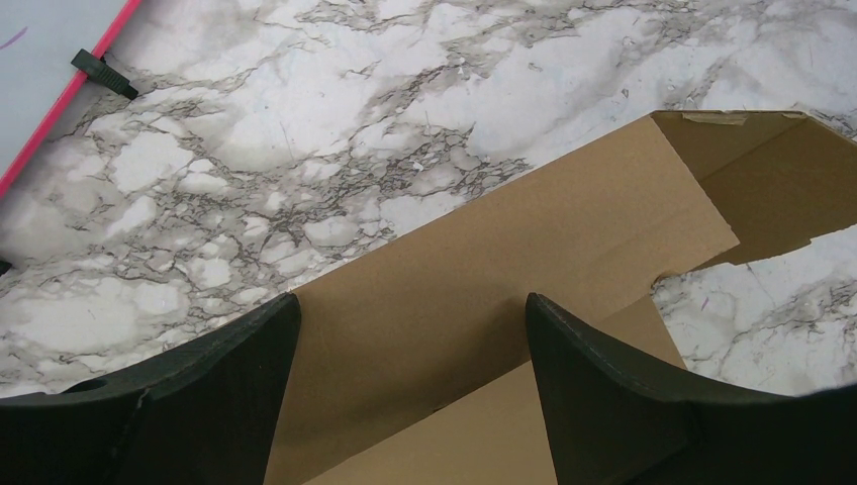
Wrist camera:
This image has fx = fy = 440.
Input: Turn this picture through a half turn: is the black clip then on the right or left of it?
Output: Right
Input: Mirror this picture across its vertical midline: is the black clip now left or right of centre?
Output: Right
